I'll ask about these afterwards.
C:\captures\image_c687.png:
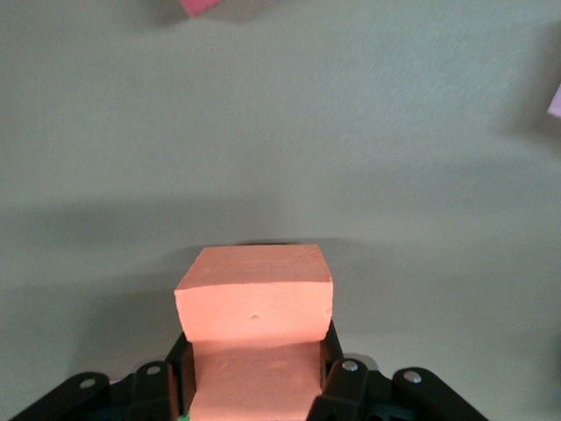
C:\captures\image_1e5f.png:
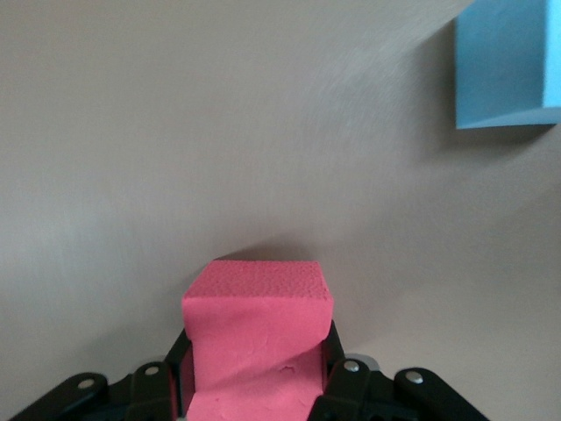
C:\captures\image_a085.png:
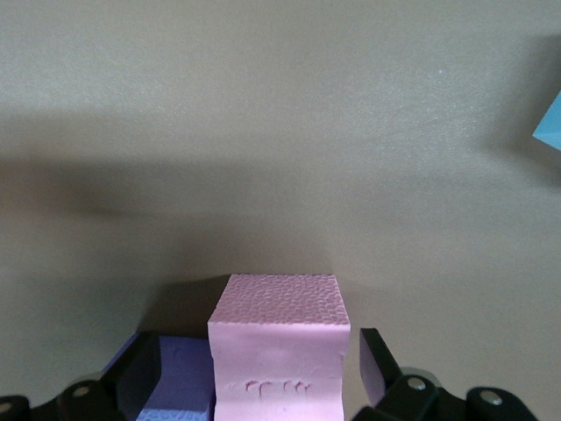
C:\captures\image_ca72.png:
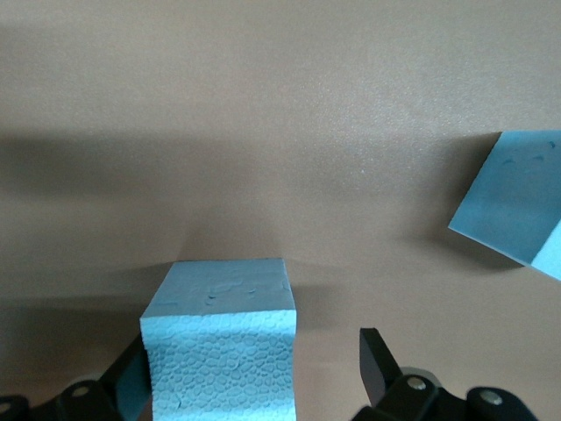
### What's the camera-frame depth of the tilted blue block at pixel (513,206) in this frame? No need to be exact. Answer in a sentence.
I'd estimate 15cm.

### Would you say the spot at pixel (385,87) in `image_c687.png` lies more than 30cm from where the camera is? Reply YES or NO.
NO

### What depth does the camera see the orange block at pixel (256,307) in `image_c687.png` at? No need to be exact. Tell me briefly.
Depth: 13cm.

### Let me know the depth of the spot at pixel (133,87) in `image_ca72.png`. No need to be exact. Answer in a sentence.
I'd say 17cm.

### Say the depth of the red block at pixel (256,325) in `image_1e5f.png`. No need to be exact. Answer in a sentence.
I'd estimate 14cm.

